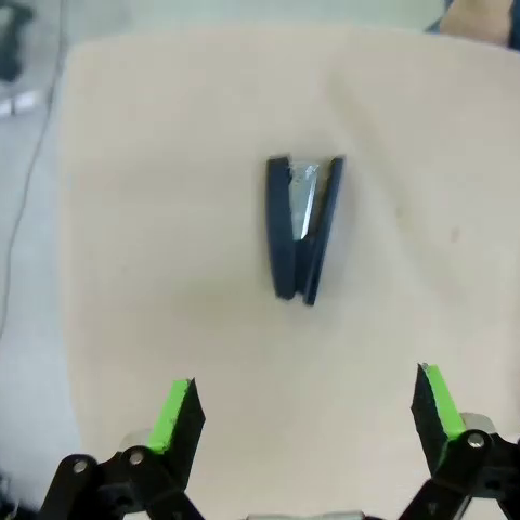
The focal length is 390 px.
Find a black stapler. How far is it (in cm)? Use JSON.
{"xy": [300, 203], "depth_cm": 30.8}
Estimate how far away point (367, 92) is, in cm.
31.3
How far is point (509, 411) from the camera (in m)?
0.362
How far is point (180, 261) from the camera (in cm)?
33.8
